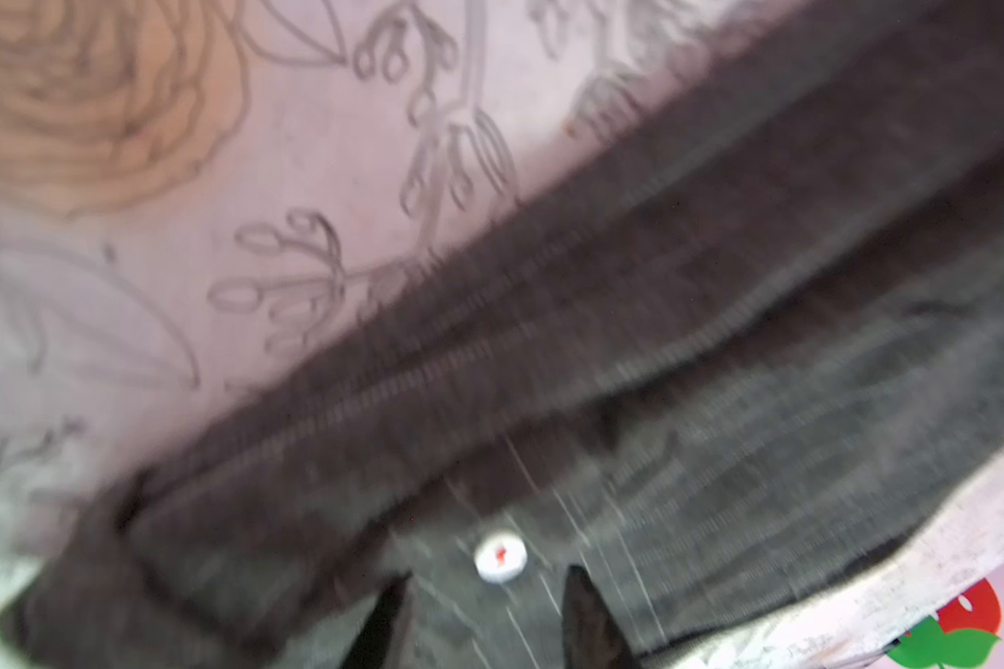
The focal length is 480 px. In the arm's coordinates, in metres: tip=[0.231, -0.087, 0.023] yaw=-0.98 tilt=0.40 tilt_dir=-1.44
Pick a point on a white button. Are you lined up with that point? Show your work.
White button: at (500, 557)
Where the gripper would land: (479, 567)
Gap right in the picture ~ 0.005 m
Gap up in the picture ~ 0.000 m
Picture right, in the arm's axes = (cos(yaw), sin(yaw)) = (cos(-0.98), sin(-0.98)) = (0.557, -0.830)
Picture up, in the arm's axes = (-sin(yaw), cos(yaw)) = (0.830, 0.557)
Move = gap right * picture right + gap up * picture up = 0.005 * (0.557, -0.830) + 0.000 * (0.830, 0.557) = (0.003, -0.004) m
New position = tip + move = (0.231, -0.087) + (0.003, -0.004) = (0.234, -0.091) m
Length of the move = sqrt(0.003**2 + (-0.004)**2) = 0.005 m
Lined up (within 0.02 m)? 0.005 < 0.02, so yes
